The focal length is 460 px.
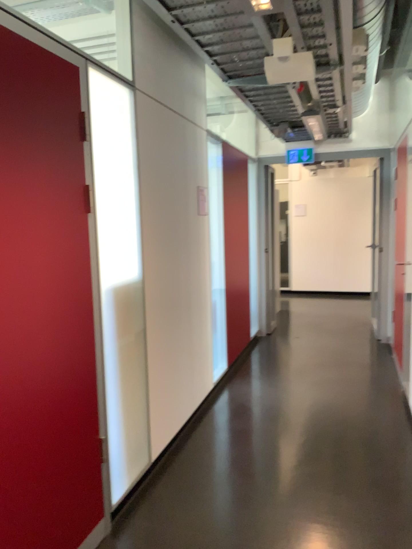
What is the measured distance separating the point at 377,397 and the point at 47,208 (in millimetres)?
3056

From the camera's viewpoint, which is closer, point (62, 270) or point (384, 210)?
point (62, 270)

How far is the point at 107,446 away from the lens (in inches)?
85.3

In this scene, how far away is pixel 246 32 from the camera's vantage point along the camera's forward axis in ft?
7.05

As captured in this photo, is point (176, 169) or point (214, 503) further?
point (176, 169)

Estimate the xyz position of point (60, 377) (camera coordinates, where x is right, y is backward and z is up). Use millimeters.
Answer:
(-575, -1809, -410)

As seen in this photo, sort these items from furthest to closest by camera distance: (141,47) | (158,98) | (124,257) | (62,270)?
(158,98), (141,47), (124,257), (62,270)

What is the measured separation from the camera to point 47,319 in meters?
1.73

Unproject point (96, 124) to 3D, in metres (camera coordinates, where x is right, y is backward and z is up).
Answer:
(-0.49, -2.06, 0.66)

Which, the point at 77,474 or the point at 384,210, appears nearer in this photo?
the point at 77,474

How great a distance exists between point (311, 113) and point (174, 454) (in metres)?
2.81

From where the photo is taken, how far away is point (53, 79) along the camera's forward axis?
5.75 feet

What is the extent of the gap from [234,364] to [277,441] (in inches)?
64.0

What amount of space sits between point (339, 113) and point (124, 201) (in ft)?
7.90

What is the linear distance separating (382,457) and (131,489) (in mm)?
1502

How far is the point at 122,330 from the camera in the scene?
2.32 m

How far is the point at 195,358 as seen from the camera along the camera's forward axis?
3.42 m

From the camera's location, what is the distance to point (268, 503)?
7.70 ft

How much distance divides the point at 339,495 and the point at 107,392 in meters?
1.32

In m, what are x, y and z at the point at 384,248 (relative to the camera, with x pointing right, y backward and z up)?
(1.89, -4.93, 0.26)

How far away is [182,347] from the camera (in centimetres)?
314

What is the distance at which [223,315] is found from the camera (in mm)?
4160

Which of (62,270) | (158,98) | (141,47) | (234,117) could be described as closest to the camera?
(62,270)
